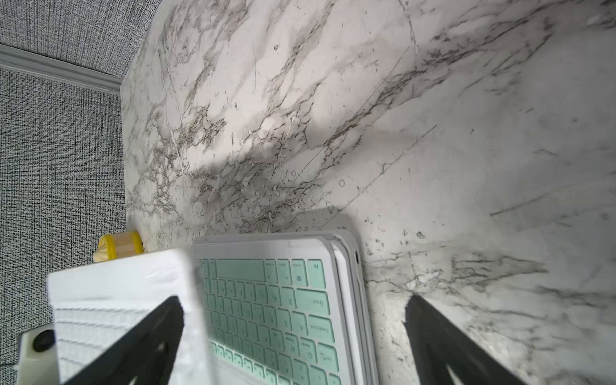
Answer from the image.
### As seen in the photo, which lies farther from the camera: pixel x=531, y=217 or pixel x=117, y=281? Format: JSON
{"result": "pixel x=117, y=281"}

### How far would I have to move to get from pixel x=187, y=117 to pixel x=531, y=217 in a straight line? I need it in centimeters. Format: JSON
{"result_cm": 43.9}

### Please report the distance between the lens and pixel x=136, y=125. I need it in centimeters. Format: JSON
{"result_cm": 58.3}

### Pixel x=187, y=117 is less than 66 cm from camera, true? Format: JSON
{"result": true}

